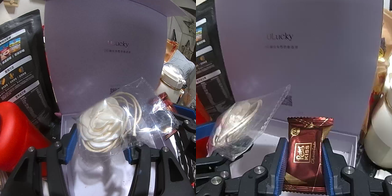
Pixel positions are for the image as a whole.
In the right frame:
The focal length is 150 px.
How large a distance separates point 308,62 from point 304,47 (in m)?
0.019

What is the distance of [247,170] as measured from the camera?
0.232 meters

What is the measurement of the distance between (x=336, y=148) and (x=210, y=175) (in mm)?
202

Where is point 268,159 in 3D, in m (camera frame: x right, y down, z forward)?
(-0.018, 0.042, 0.091)

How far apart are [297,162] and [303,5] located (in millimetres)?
147

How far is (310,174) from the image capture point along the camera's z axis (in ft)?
0.314

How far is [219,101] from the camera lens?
0.902ft

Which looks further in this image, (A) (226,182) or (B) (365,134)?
(B) (365,134)

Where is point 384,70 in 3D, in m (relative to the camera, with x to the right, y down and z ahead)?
(0.115, -0.037, 0.158)

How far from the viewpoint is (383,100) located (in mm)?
163

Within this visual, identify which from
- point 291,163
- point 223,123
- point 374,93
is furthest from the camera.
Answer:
point 374,93

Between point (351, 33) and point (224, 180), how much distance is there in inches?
6.35

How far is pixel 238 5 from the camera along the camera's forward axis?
15.2 centimetres

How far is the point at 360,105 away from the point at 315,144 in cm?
9.4

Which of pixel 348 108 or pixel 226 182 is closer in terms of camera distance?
pixel 226 182

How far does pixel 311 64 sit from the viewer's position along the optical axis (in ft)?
0.539

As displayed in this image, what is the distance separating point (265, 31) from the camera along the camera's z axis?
16.2 cm

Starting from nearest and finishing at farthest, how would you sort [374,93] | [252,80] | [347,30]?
[347,30] < [374,93] < [252,80]

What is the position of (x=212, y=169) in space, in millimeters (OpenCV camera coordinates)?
(-73, 62, 101)

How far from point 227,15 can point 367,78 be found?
202 mm

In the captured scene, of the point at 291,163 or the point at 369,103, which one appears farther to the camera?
the point at 369,103

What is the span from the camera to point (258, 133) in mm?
107

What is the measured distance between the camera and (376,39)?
4.70 inches
